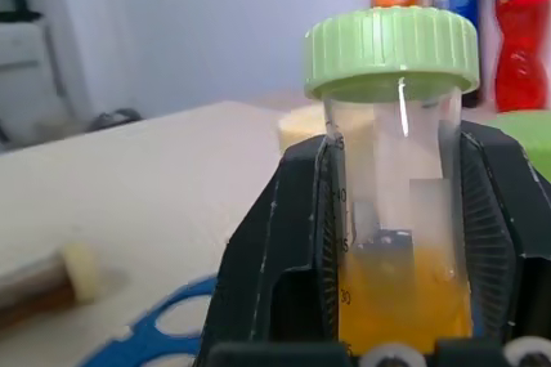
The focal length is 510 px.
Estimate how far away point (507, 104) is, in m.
0.587
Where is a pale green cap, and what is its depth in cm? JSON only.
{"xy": [373, 43], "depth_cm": 8.3}
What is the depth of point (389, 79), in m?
0.086
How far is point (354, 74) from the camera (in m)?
0.084
